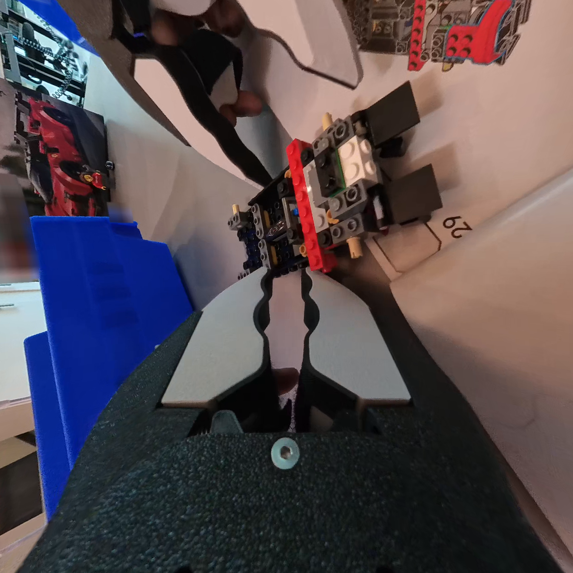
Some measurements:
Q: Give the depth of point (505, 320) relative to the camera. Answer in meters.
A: 0.083
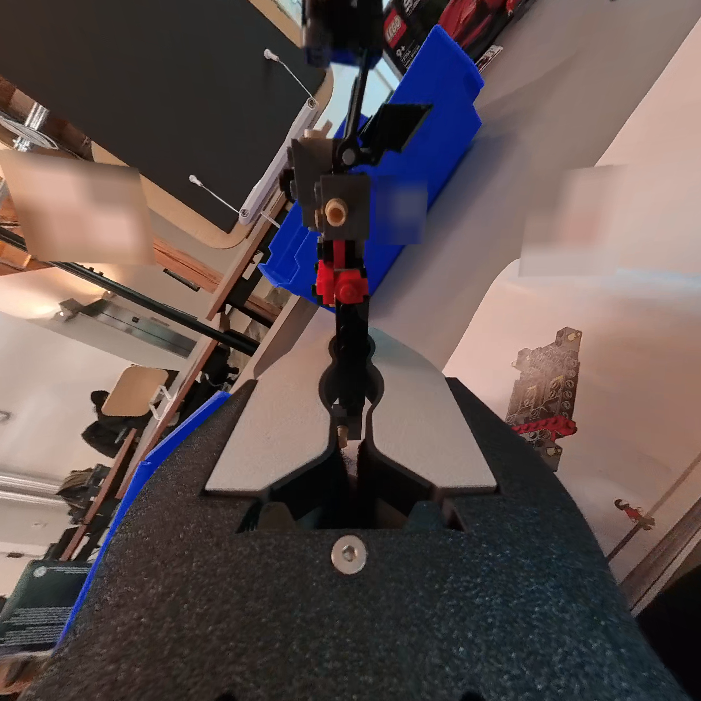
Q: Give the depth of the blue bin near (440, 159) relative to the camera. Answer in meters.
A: 0.319
